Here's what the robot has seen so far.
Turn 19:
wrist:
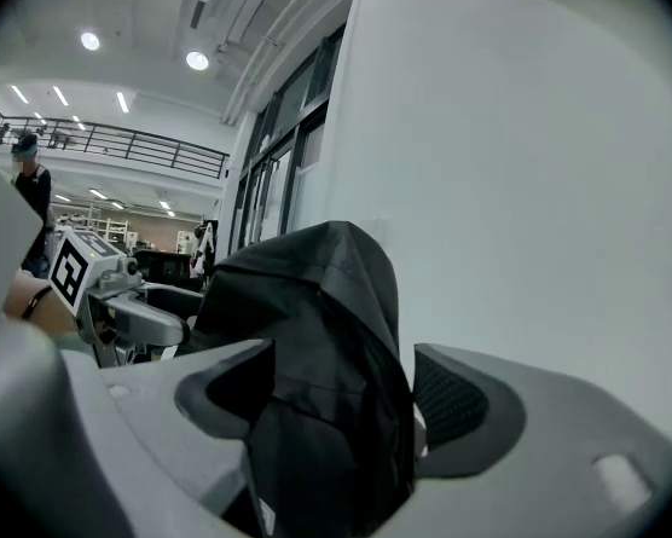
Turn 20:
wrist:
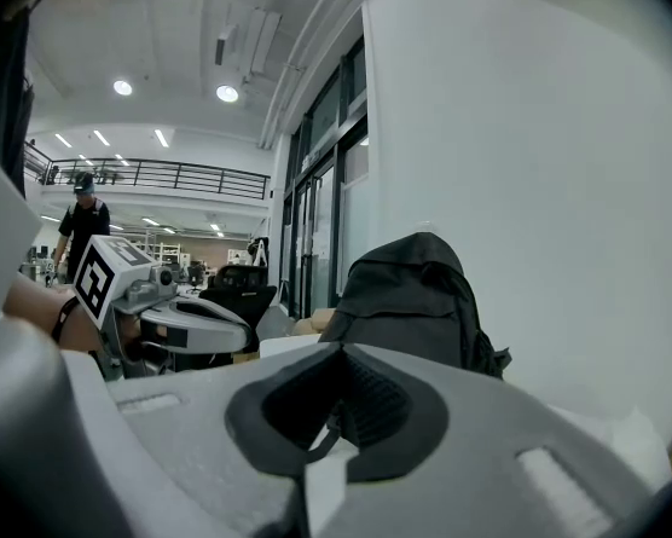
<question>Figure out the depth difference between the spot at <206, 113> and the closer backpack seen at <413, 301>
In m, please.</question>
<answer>~3.11 meters</answer>
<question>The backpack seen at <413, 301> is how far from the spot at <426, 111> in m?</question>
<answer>~1.08 meters</answer>
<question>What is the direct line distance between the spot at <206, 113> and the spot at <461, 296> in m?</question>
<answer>~6.60 meters</answer>
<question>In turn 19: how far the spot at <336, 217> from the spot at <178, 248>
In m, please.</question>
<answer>~6.65 meters</answer>
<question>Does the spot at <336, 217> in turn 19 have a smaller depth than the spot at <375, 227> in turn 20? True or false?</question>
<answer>true</answer>
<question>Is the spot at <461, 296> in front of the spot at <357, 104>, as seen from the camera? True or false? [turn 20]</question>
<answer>true</answer>
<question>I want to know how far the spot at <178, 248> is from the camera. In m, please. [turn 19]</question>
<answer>~4.93 meters</answer>
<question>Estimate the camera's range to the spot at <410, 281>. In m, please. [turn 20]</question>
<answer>~0.31 meters</answer>
